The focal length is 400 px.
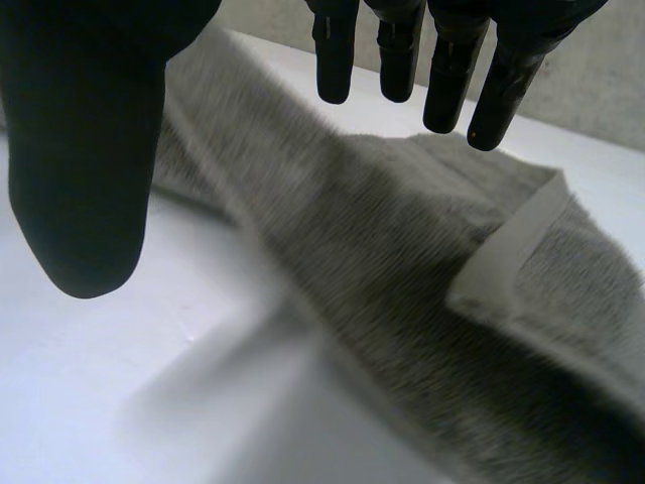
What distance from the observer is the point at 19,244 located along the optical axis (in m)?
0.340

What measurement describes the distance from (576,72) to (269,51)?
0.492m

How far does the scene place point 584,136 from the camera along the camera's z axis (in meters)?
0.575

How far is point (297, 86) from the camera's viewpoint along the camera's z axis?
1.991 feet

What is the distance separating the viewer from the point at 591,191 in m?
0.455

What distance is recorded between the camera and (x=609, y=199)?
445 mm

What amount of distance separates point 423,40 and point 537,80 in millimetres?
186

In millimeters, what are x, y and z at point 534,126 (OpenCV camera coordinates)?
(320, -166, 585)

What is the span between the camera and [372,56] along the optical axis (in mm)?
697

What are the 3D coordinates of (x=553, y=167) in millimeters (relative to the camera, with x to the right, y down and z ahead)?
(289, -87, 484)

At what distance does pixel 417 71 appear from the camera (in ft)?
2.183

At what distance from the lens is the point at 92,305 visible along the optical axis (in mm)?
297

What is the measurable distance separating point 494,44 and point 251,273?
523 millimetres

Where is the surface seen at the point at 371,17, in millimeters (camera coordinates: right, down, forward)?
(89, -375, 670)

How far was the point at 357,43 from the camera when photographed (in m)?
0.698
